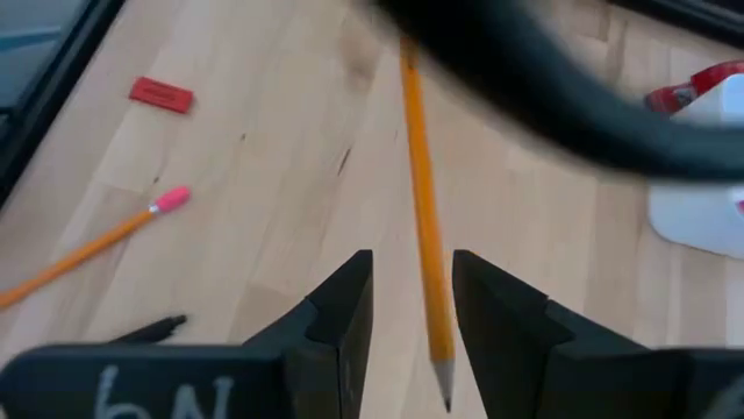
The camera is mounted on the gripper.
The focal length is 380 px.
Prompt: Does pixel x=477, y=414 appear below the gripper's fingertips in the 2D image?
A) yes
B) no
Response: A)

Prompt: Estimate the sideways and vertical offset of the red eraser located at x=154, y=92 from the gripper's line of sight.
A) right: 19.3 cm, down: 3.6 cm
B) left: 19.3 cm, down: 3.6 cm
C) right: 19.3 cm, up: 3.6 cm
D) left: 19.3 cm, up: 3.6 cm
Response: D)

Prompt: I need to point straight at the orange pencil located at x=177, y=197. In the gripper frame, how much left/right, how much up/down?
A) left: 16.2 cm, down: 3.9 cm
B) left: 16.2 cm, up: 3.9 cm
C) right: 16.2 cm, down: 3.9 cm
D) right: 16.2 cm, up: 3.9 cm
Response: A)

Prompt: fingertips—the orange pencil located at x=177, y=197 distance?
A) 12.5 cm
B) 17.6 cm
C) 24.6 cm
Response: C)

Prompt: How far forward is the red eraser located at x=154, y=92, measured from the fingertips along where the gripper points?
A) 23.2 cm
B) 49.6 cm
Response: A)

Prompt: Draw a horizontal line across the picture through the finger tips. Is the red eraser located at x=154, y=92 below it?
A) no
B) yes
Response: A)

